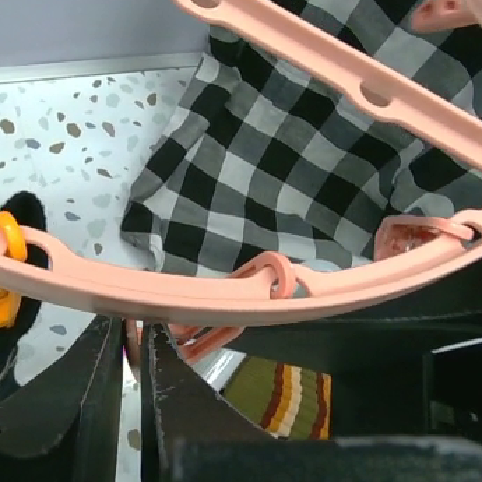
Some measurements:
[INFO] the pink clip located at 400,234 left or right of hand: right
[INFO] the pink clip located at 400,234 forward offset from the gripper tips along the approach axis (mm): 30
